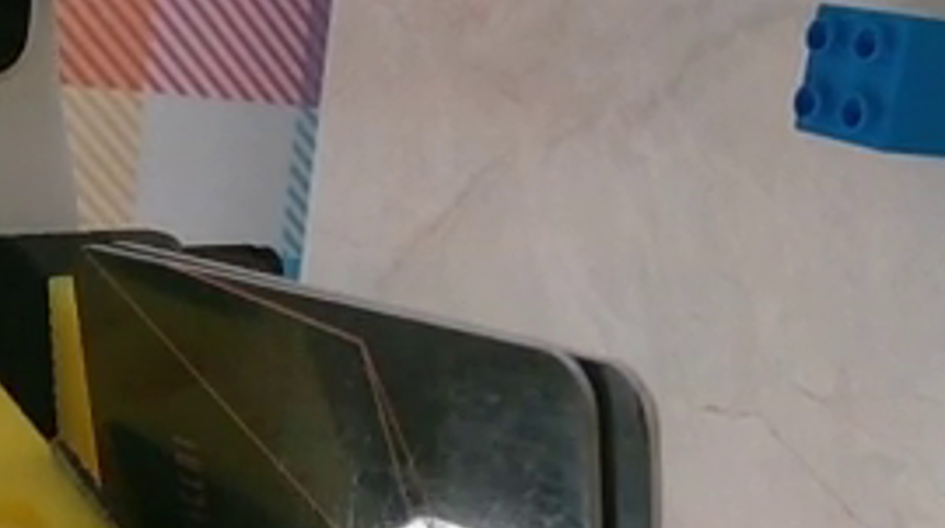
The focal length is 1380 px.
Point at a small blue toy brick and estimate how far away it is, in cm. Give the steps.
Pixel: (897, 82)
Endpoints: (897, 153), (916, 18)
Span in the image = √((916 − 897)² + (153 − 18)²) = 136 px
Actual span ≈ 3.1 cm
Distance = focal length × actual span / span in the image = 1380 × 3.1 / 136 = 31.5 cm
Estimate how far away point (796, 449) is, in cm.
39.6
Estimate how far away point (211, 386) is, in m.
0.105
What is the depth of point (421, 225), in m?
0.607
